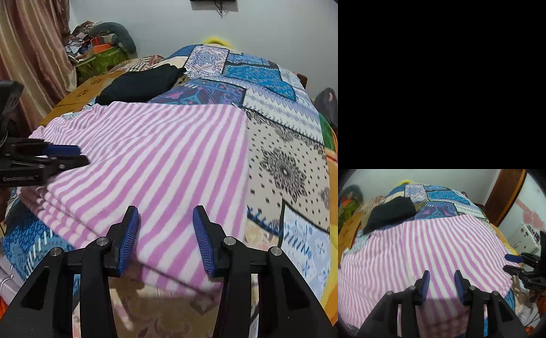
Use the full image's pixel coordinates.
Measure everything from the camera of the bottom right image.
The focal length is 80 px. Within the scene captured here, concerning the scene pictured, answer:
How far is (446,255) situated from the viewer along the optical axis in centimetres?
15.1

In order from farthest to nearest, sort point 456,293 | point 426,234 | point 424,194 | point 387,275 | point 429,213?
point 424,194 > point 429,213 > point 426,234 > point 387,275 > point 456,293

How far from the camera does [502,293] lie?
0.331 ft

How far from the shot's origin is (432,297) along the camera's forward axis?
0.333 feet

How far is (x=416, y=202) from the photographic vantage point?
0.424 meters

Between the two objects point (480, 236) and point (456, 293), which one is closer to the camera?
point (456, 293)

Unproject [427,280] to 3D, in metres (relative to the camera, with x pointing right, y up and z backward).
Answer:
(-0.020, -0.035, -0.099)

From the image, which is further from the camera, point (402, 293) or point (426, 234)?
point (426, 234)

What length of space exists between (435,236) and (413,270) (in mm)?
90

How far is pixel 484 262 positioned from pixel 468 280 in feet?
0.245

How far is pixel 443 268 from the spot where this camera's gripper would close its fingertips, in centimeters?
1.0

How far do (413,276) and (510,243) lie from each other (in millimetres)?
1150

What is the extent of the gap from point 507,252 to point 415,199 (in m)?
0.580

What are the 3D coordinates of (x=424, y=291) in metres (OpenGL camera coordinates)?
(-0.019, -0.042, -0.078)

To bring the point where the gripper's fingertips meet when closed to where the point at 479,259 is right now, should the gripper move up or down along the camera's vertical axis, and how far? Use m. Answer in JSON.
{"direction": "up", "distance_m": 0.021}

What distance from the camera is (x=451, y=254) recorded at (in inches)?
6.01

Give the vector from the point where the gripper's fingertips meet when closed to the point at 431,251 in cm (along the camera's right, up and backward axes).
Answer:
(-2.0, 3.7, -2.4)

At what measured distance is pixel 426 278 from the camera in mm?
100

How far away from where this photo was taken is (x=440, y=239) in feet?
0.578

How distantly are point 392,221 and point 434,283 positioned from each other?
29.3cm

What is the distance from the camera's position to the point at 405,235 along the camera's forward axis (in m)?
0.184

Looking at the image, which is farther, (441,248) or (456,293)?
(441,248)

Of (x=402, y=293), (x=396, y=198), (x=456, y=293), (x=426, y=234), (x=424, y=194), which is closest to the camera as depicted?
(x=402, y=293)

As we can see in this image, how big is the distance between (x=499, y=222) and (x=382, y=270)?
160.0cm

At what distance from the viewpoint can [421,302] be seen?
61mm

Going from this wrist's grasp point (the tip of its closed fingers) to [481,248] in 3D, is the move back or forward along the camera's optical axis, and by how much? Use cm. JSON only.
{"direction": "forward", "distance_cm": 3.2}

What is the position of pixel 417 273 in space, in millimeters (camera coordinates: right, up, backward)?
(-41, -35, -128)
